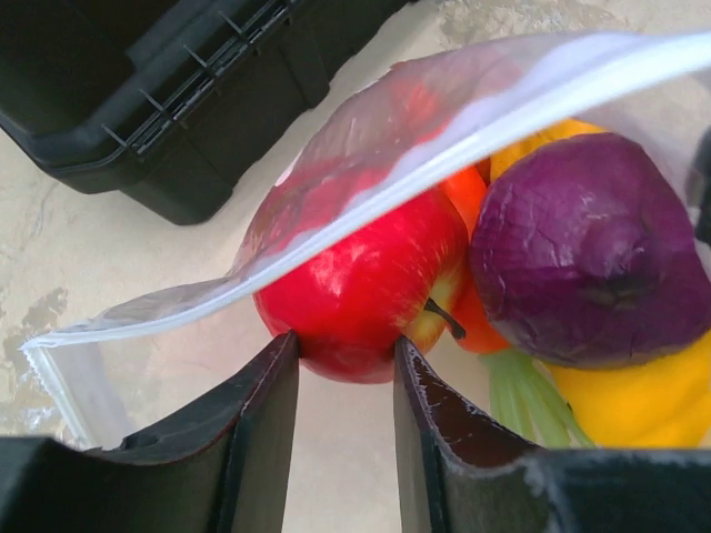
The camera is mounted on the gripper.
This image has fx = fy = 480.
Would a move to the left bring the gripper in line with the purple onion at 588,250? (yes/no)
No

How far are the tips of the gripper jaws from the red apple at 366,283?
Around 0.9 inches to the red apple at 366,283.

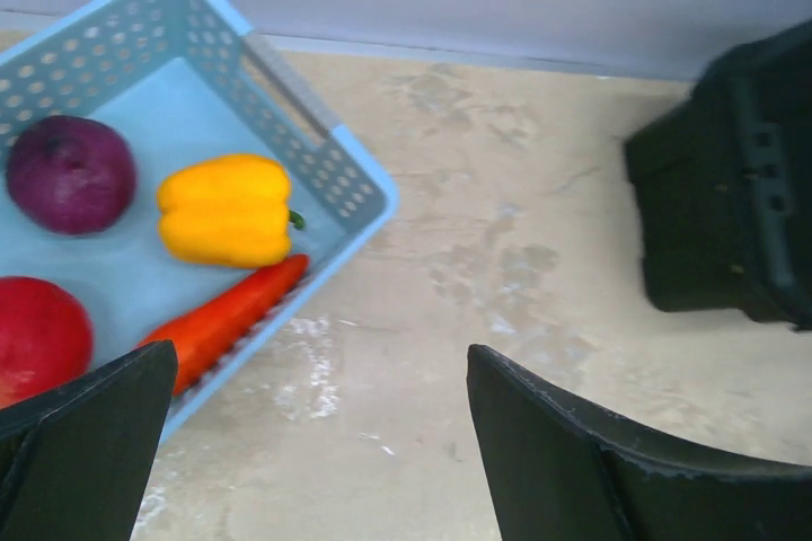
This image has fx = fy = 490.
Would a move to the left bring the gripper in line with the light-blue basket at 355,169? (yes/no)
No

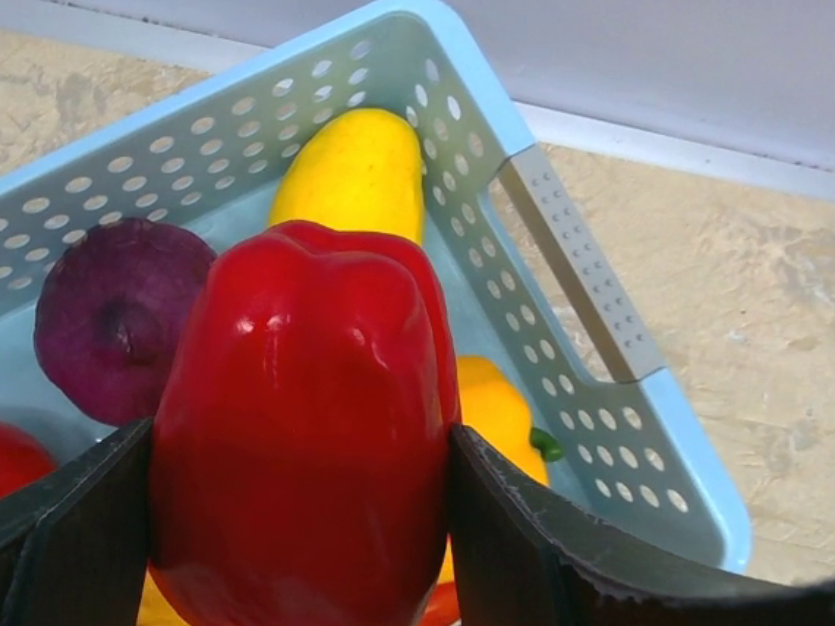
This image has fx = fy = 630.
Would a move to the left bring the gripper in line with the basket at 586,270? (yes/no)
No

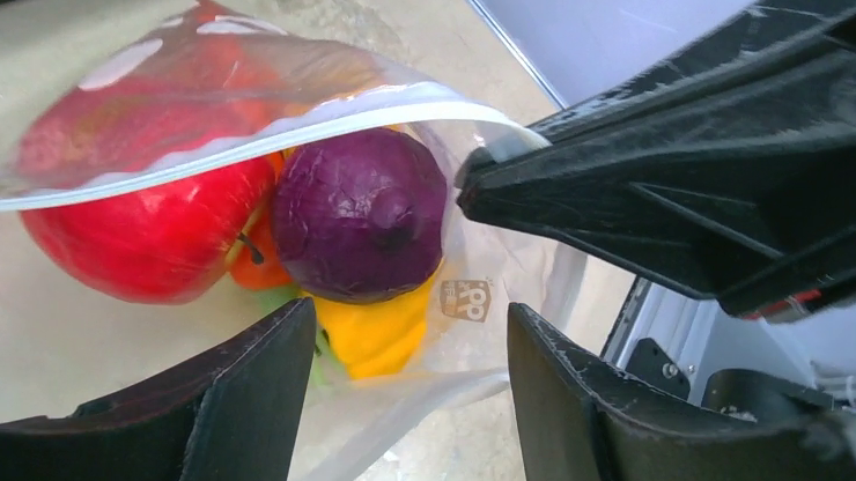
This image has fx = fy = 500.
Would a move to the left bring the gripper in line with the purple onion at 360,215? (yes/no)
Yes

